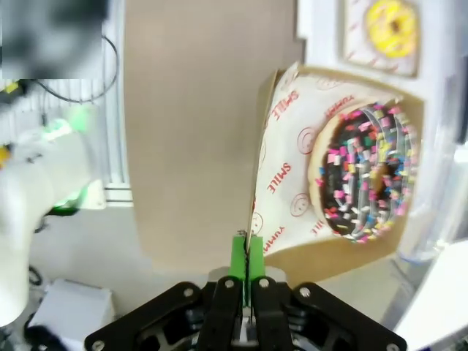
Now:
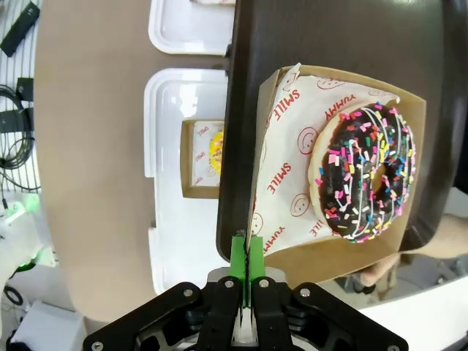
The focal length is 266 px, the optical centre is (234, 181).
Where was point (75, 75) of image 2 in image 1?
out of view
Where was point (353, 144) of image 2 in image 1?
moved
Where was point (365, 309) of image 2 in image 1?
[460, 245]
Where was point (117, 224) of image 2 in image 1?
[239, 111]
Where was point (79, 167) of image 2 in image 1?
[193, 30]
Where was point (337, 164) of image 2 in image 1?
moved
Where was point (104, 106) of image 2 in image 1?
out of view
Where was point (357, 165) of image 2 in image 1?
moved
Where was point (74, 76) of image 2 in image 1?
out of view
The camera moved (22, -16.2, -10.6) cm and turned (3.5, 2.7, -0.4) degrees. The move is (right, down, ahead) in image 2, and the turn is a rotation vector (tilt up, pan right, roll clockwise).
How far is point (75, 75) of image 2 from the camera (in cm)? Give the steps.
In image 1: out of view, so can't triangulate
Depth ≈ 38.8 cm
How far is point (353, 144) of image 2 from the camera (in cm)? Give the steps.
In image 1: it moved, so can't triangulate
Depth ≈ 16.4 cm
